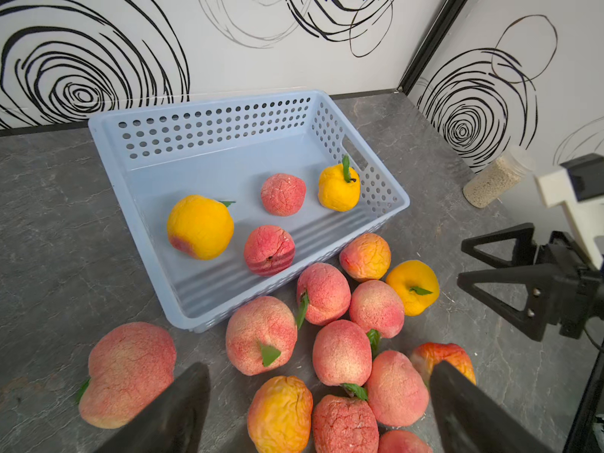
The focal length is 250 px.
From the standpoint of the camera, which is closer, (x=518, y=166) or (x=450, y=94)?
(x=518, y=166)

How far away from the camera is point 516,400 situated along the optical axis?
353mm

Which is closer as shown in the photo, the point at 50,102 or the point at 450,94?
the point at 50,102

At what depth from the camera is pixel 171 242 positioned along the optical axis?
0.298 metres

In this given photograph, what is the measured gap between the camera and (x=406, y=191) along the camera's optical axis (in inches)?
20.27

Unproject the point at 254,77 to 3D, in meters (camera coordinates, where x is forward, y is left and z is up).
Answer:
(0.513, 0.093, 0.276)

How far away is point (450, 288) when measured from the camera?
422mm

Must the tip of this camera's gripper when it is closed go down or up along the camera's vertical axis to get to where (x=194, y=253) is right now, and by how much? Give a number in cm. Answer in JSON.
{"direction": "up", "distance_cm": 2.3}

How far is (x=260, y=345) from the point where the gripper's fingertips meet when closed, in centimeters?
16.1

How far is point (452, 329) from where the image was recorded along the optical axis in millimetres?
384

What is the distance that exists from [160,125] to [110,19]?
0.147m

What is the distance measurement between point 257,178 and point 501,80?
0.621 metres

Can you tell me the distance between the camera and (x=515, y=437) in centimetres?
5.6

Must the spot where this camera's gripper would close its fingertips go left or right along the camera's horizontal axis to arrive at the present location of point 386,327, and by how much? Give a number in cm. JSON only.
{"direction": "right", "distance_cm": 9.4}

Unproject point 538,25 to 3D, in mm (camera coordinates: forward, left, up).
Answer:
(499, -495, 394)

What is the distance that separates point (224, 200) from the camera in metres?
0.383

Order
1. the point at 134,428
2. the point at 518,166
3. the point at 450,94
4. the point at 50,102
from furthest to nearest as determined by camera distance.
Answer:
the point at 450,94 > the point at 518,166 > the point at 50,102 > the point at 134,428

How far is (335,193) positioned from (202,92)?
0.311m

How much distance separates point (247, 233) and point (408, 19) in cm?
63.3

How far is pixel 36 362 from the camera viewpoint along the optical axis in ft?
0.820

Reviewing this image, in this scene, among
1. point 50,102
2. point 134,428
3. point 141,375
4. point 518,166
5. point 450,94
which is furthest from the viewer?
point 450,94

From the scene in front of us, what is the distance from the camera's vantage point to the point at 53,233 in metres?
0.306

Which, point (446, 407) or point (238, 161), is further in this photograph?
point (238, 161)

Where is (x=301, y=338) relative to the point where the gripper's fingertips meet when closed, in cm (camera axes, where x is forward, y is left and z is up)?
(22.3, 0.6, -8.1)

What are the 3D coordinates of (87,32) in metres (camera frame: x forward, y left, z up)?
(0.349, 0.275, 0.235)

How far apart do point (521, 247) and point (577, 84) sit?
448 millimetres

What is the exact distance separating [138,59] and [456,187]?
64.6 centimetres
